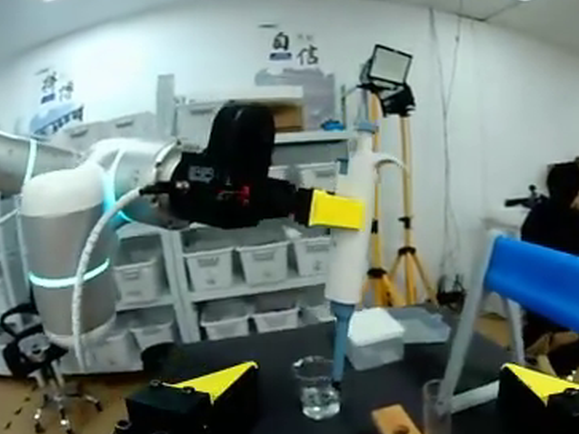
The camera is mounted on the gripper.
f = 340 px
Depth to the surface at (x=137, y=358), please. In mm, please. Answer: 1893 millimeters
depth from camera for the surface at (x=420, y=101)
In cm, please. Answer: 245.9 centimeters
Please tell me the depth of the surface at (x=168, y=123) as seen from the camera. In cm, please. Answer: 181.3 centimeters
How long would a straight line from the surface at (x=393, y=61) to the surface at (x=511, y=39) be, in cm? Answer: 198.6 centimeters
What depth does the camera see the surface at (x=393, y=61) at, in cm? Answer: 167.9 centimeters
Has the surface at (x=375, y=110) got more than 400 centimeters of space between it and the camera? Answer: No
